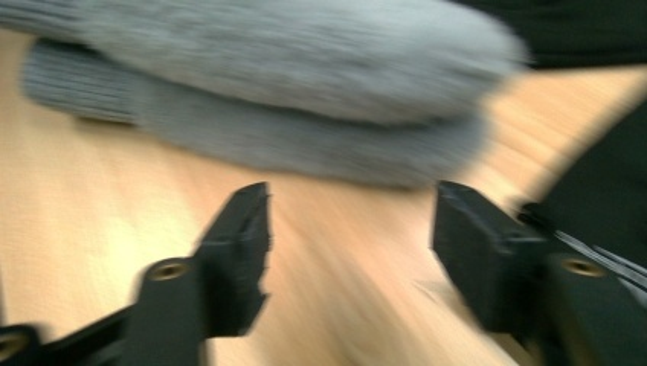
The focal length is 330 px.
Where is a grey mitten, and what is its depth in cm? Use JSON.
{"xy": [267, 138], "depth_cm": 15.2}
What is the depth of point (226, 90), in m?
0.137
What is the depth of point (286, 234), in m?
0.148
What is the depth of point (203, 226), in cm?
15.1
